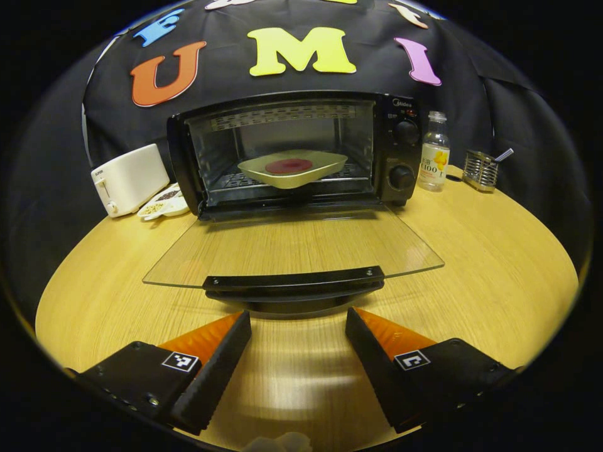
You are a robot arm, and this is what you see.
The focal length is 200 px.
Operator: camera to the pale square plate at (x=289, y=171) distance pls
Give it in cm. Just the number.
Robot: 25.5
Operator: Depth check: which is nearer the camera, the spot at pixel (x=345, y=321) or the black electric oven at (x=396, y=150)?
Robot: spot at pixel (x=345, y=321)
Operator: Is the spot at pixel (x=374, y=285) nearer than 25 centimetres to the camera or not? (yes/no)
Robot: Yes.
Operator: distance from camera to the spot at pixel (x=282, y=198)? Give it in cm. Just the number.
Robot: 26.7
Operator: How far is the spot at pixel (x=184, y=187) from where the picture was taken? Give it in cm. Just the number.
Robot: 24.8
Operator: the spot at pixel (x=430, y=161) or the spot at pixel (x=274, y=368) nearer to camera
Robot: spot at pixel (x=274, y=368)
